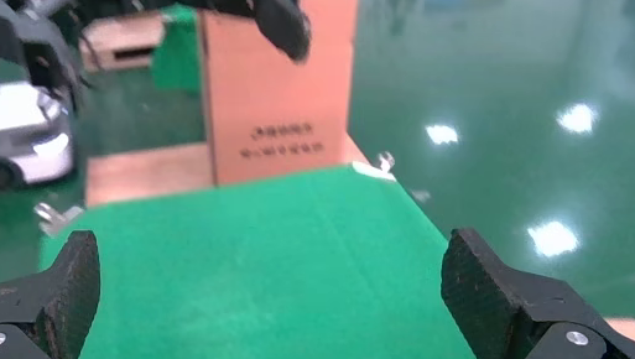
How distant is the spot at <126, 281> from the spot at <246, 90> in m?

0.82m.

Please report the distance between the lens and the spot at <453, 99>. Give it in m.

2.37m.

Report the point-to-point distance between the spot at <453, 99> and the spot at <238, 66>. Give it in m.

1.24m.

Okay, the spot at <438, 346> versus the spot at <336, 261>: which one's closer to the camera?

The spot at <438, 346>.

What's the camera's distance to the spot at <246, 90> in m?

1.43m.

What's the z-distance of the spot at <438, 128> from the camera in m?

2.18m.

